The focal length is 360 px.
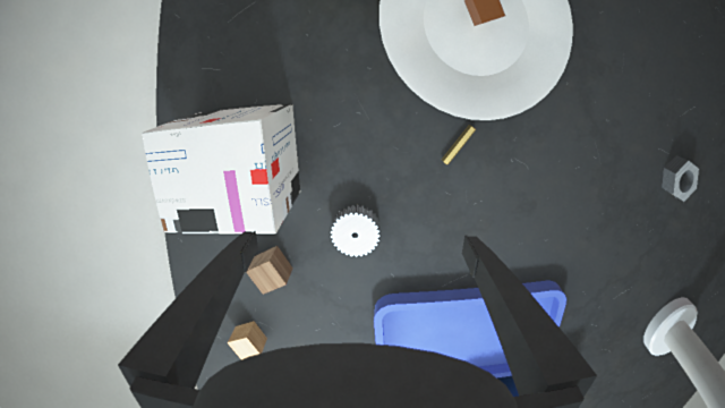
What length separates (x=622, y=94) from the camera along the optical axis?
253 mm

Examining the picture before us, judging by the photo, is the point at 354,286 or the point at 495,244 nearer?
the point at 495,244

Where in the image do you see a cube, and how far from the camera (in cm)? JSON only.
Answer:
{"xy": [270, 270], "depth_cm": 30.7}

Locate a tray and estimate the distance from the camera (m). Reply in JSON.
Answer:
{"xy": [454, 324], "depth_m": 0.351}

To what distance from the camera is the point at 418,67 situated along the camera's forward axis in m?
0.25

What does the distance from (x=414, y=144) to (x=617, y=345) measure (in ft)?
1.28

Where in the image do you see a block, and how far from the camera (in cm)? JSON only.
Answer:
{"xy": [484, 10], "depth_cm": 21.7}

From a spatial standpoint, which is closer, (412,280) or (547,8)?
(547,8)

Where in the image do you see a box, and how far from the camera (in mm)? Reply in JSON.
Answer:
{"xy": [224, 170], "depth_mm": 217}

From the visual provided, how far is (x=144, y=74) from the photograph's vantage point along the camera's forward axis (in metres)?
0.90

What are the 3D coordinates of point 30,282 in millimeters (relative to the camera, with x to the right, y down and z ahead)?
(-1792, 424, 1301)

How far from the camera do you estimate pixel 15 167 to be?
1043mm

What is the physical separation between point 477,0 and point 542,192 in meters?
0.17

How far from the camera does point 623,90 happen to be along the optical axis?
0.825 feet

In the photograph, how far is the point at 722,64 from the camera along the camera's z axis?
0.22m

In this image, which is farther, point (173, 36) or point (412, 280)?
point (412, 280)

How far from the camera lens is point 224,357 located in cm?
39.8

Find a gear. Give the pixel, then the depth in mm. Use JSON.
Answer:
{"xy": [356, 230], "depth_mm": 298}

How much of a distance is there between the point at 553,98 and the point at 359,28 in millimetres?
169

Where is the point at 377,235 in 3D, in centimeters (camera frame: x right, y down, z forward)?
(1.3, 2.6, 29.9)

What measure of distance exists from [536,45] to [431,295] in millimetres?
243

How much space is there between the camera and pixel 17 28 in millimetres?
814

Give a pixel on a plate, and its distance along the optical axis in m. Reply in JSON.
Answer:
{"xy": [477, 54], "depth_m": 0.251}
